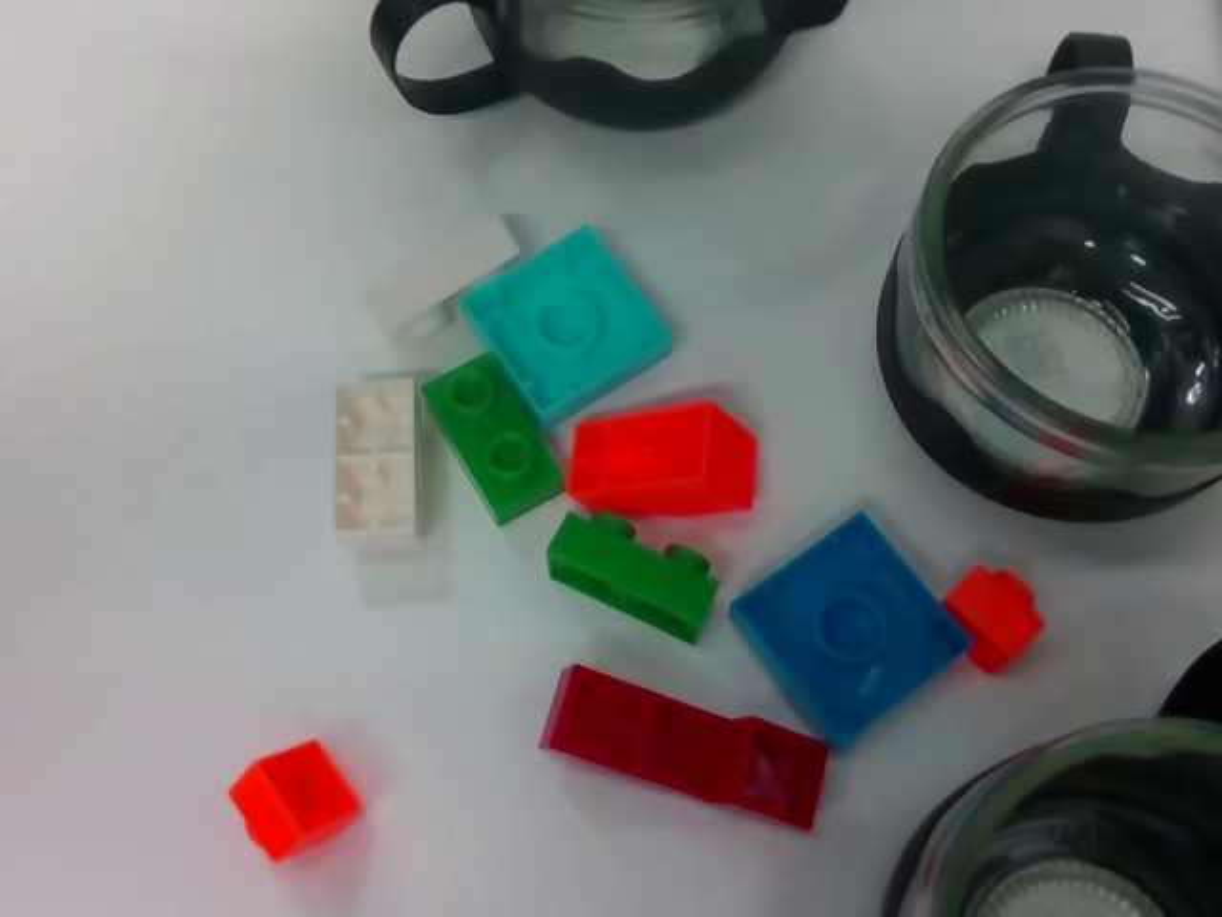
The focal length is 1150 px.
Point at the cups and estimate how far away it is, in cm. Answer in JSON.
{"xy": [1060, 308], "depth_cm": 24.2}
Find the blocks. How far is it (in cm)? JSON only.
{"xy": [650, 572], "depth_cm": 21.2}
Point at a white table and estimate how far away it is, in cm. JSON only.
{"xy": [153, 230], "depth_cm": 25.2}
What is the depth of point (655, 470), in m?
0.22
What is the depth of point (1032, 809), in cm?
19.9
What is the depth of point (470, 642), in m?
0.22
